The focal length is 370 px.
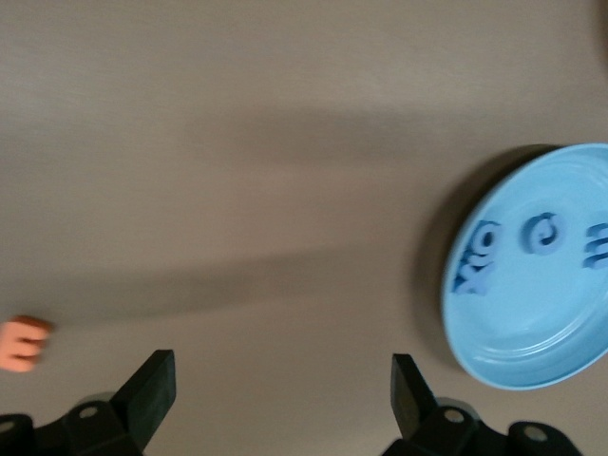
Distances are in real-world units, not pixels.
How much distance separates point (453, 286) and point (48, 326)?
26.8 cm

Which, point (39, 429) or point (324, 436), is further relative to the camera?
point (324, 436)

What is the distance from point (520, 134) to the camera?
25.8 cm

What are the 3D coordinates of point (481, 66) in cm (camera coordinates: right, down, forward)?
(11.3, -10.8, 23.7)

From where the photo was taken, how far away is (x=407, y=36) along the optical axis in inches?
8.71

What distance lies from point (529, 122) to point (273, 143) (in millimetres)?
183

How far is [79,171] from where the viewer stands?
20.2cm

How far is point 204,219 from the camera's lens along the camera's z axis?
0.225 meters

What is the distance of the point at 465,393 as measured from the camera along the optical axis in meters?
0.322

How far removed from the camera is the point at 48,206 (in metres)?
0.203

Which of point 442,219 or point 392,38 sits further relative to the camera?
point 442,219

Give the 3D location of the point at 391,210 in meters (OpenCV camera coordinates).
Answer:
(0.058, -0.015, 0.252)

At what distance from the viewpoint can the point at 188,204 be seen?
0.220 meters

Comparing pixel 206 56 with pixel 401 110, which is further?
pixel 401 110

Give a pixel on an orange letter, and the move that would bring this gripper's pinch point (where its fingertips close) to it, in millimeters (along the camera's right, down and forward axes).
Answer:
(22, 342), offset (-156, 2, 49)

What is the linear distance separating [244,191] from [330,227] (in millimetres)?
61

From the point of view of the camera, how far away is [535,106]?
25.5cm
